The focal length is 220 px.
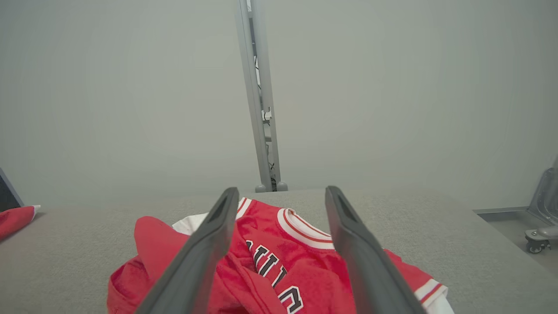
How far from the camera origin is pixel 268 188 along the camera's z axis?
75.4 centimetres

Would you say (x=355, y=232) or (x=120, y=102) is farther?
(x=120, y=102)

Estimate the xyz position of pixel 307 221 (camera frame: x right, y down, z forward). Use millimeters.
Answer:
(47, 72, 335)

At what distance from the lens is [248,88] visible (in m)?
0.622

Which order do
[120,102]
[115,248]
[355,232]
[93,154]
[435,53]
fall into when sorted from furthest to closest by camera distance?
[93,154] > [120,102] > [435,53] > [115,248] > [355,232]

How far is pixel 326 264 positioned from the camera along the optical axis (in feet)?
0.764

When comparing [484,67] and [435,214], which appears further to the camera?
[484,67]

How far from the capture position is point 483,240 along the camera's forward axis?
0.274 meters

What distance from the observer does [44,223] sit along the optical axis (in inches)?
16.29

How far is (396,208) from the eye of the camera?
0.351m

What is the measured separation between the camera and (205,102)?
2.088 feet

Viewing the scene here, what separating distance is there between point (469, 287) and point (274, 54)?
624 millimetres

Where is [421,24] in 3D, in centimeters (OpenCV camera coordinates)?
(37.3, -39.2, 53.5)

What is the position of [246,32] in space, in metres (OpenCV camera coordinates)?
(-0.084, -0.382, 0.568)

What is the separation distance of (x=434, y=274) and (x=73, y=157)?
3.299 ft

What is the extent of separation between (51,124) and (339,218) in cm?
97.1

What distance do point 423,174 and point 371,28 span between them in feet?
1.561

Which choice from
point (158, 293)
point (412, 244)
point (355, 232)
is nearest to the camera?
point (158, 293)

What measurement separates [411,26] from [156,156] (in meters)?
0.833

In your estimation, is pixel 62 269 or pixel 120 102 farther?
pixel 120 102

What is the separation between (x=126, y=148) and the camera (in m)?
0.696

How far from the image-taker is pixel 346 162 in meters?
0.704

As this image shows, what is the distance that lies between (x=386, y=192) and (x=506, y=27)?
590mm
